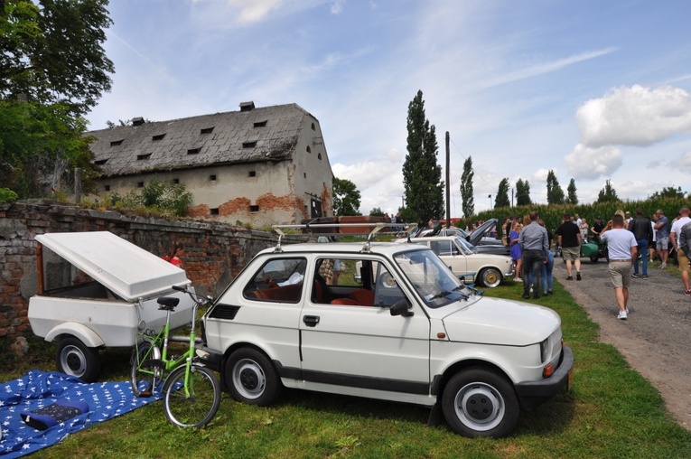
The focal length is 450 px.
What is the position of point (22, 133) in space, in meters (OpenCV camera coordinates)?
(-6.34, -1.89, 8.81)

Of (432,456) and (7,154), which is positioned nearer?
(432,456)

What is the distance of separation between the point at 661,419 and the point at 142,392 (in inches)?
214

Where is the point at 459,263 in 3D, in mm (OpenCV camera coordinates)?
(3388, 1008, 13375)

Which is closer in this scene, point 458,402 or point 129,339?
point 458,402

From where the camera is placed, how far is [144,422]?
4754 millimetres

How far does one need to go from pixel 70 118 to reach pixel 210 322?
792cm

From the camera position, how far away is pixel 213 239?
1245cm

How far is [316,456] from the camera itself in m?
3.90

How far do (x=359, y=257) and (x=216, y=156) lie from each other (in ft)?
76.6

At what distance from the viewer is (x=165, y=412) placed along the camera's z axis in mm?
4590

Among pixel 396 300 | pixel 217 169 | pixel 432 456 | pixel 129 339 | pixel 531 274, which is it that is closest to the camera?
pixel 432 456

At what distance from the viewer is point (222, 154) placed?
26.3m

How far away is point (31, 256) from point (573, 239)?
1233 cm

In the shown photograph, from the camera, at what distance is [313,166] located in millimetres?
28875

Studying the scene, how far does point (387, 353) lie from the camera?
14.1ft

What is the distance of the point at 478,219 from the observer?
35.1m

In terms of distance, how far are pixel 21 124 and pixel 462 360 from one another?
9436 millimetres

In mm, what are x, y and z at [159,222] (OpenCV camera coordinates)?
(-4329, -158, 10453)

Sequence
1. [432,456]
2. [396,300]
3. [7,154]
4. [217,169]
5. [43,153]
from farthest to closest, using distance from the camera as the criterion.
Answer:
1. [217,169]
2. [43,153]
3. [7,154]
4. [396,300]
5. [432,456]

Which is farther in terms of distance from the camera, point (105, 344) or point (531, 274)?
point (531, 274)

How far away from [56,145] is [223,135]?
1864 centimetres

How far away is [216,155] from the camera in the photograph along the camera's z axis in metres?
26.4
